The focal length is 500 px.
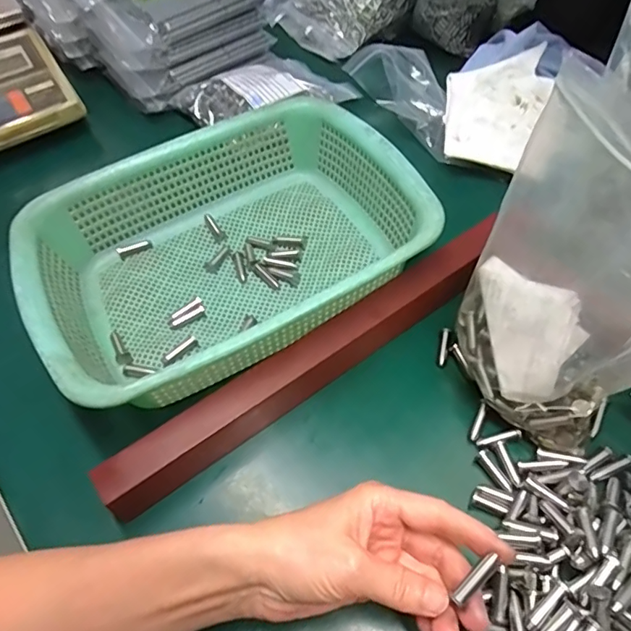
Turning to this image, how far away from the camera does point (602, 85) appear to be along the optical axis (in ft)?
0.750

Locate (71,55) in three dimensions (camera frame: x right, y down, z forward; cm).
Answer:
(-30.8, -32.8, 63.3)

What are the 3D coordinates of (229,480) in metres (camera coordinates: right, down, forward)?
(-0.058, 0.112, 0.342)

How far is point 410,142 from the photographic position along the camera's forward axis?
0.557m

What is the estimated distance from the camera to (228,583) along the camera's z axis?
255 mm

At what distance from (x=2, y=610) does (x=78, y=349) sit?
0.157 metres

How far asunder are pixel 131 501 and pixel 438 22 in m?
0.636

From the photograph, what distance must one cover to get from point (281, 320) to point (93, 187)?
0.216 m

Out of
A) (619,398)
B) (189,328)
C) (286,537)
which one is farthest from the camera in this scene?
(189,328)

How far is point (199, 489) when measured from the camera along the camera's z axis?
34.0cm

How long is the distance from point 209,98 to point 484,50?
1.002 ft

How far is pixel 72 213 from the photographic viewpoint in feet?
1.371

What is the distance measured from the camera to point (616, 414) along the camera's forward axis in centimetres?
34.9

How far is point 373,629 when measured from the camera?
286 millimetres

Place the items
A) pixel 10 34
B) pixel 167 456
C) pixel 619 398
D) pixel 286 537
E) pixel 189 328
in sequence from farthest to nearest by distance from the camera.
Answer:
pixel 10 34 > pixel 189 328 > pixel 619 398 > pixel 167 456 > pixel 286 537

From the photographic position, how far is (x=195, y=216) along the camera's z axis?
1.565 ft

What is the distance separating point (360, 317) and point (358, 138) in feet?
0.533

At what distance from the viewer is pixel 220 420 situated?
0.327m

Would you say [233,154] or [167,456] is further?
[233,154]

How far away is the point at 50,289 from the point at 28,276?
1.7 cm

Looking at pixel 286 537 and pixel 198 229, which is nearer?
pixel 286 537

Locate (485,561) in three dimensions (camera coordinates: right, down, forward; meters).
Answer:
(0.083, 0.120, 0.245)
